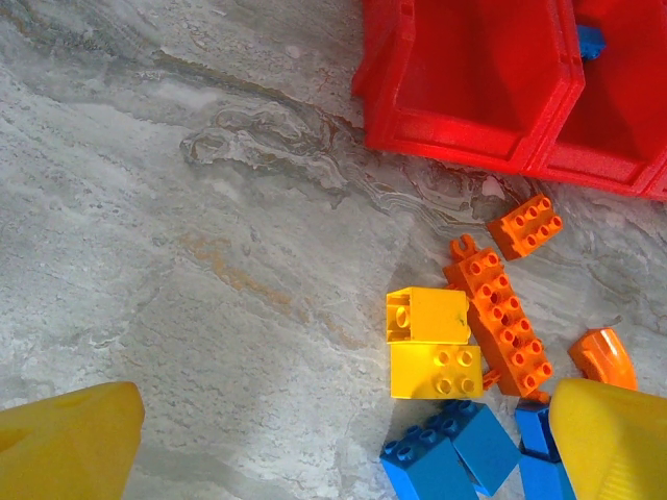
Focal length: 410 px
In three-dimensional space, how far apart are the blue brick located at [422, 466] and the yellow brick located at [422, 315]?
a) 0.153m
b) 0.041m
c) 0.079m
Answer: c
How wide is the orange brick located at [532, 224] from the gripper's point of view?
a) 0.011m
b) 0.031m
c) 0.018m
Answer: b
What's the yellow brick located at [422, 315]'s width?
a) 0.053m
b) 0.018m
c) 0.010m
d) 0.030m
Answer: d
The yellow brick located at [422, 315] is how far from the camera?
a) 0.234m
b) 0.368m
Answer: a
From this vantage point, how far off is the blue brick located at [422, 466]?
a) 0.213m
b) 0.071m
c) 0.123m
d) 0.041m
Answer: a
